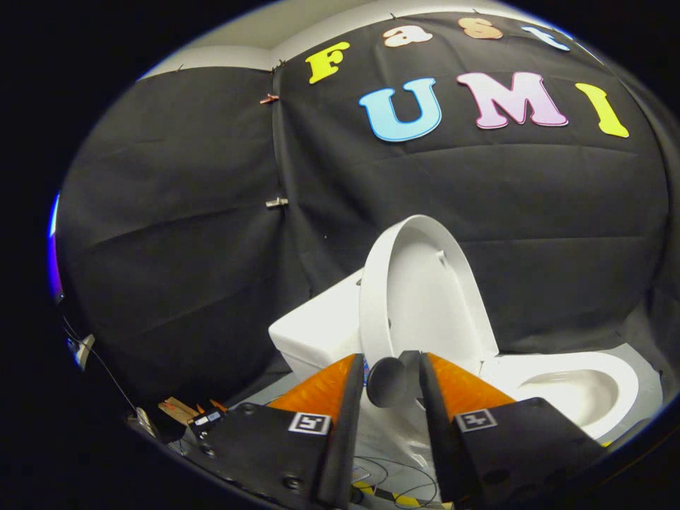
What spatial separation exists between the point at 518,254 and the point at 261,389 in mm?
1495

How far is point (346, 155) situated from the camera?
826 mm

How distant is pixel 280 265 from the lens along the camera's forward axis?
1.025 metres

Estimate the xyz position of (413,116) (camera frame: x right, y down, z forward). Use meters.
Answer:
(0.222, -0.565, 0.651)

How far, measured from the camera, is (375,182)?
2.606ft

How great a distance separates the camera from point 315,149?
901 millimetres

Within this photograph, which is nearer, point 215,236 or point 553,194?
point 553,194

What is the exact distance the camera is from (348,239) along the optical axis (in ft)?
3.089

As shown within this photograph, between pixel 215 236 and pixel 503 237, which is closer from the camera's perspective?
pixel 503 237

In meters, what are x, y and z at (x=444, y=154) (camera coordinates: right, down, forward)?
(0.319, -0.382, 0.635)

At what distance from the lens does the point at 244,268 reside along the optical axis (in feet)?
3.000

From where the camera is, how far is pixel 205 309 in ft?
2.667

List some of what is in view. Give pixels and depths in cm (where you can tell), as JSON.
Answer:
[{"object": "dim black cloth wall", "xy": [180, 233]}, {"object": "dark round knob", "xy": [386, 380]}, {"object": "raised white plastic toilet lid", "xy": [420, 290]}, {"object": "white toilet bowl", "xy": [583, 393]}, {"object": "white ceramic tank", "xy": [316, 329], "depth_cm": 23.0}]

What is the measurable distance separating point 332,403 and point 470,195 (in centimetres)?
74.6

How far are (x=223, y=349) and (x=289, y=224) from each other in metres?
0.730

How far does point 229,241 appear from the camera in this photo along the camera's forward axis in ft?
2.853

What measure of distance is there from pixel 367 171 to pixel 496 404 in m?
0.849

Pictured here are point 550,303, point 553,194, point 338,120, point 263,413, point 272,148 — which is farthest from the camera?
point 272,148
